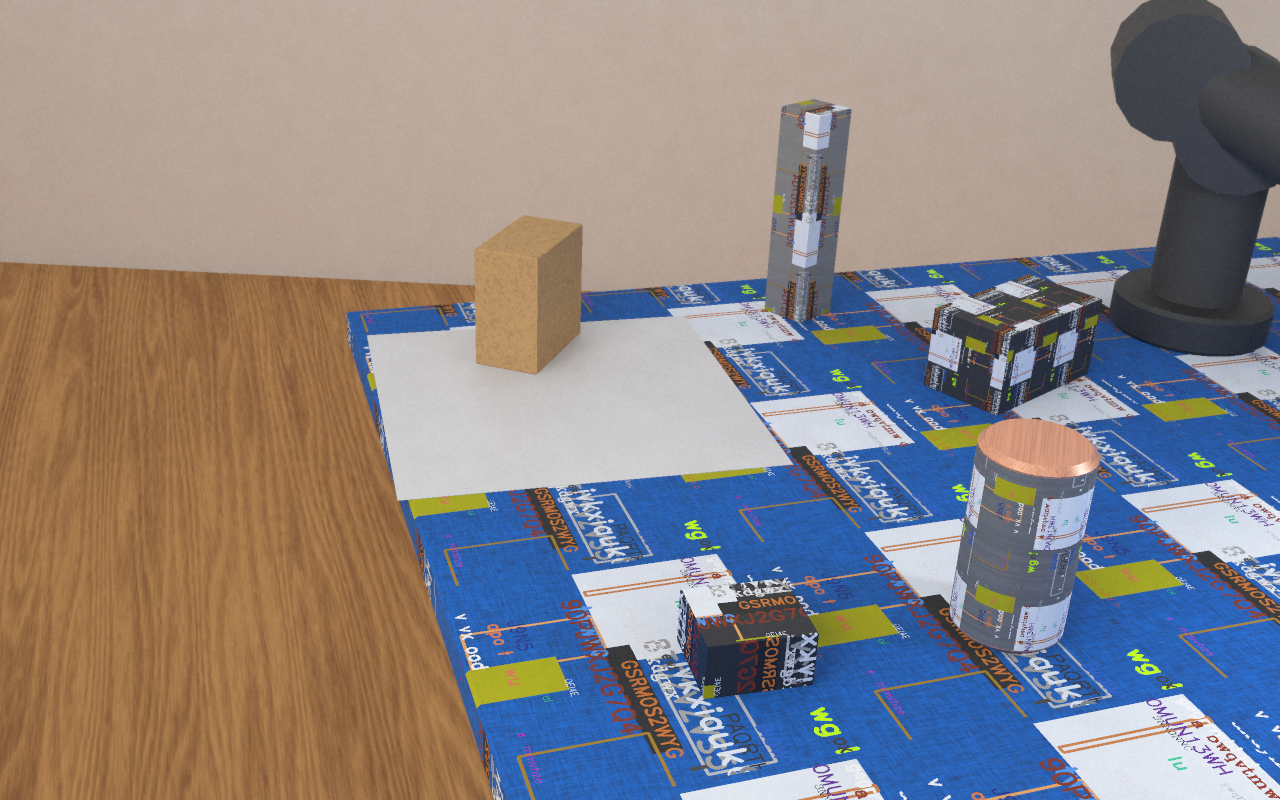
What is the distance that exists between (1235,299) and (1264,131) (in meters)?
0.177

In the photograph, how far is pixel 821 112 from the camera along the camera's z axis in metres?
1.134

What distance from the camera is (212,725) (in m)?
1.914

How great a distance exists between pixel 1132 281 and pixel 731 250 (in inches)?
87.47

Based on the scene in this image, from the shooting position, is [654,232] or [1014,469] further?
[654,232]

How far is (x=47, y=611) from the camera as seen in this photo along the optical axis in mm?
2144

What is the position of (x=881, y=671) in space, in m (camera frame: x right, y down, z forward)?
(0.135, 0.152, 0.752)

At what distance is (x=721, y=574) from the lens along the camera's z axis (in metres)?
0.834

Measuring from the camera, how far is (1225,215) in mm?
1146

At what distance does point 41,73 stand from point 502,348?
8.866 ft

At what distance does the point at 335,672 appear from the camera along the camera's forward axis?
80.03 inches

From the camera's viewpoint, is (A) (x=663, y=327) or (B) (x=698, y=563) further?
(A) (x=663, y=327)

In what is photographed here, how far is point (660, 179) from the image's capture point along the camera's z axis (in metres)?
3.357

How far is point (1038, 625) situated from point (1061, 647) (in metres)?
0.032

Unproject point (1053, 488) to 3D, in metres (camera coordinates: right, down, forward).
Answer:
(0.221, 0.047, 0.720)

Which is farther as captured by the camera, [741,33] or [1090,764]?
[741,33]

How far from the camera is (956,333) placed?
1059 mm
